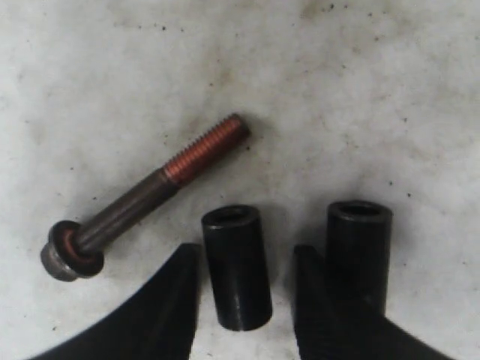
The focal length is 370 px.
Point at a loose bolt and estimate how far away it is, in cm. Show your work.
Position in the image: (143, 198)
Edge pixels: (45, 268), (222, 157)
Span in pixels = sqrt((222 - 45)**2 + (268 - 157)**2) = 209 px
Real span ~ 6.3 cm
Distance = focal length * real span / span in pixels = 370 * 6.3 / 209 = 11.2 cm
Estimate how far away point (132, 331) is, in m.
0.07
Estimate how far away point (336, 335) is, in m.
0.08
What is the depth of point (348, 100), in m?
0.11
